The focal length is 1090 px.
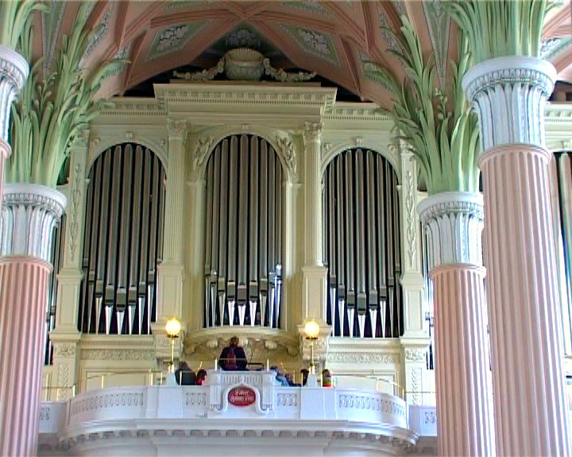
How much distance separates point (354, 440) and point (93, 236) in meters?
8.76

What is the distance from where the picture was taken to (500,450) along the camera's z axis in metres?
14.7

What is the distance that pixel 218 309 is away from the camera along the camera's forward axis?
24.7m

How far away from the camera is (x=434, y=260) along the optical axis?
20594 millimetres

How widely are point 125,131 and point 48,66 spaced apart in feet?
18.8

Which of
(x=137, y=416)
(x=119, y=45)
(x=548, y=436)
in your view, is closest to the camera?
(x=548, y=436)

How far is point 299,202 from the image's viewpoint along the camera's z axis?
26.0 m

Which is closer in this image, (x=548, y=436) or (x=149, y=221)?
(x=548, y=436)

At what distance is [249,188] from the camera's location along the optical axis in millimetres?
26062

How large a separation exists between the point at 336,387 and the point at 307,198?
6.22 m

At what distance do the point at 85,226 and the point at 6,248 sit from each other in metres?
5.43

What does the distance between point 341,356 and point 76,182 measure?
7.49 metres

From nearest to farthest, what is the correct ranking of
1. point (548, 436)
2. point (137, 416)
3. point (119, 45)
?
1. point (548, 436)
2. point (137, 416)
3. point (119, 45)

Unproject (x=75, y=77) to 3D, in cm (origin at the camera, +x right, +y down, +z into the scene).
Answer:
(-408, -293, 2105)

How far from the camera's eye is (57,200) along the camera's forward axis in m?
20.9

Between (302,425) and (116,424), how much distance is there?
3390 millimetres

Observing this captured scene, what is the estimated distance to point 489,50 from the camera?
16.3 metres

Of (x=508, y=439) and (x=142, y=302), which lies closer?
(x=508, y=439)

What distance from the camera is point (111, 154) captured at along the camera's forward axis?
86.9ft

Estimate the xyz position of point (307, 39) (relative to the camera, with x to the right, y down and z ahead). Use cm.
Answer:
(52, -468, 2686)

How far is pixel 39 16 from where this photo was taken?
67.3 feet

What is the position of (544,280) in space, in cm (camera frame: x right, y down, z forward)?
(353, 71, 1485)

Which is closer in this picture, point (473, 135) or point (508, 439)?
point (508, 439)
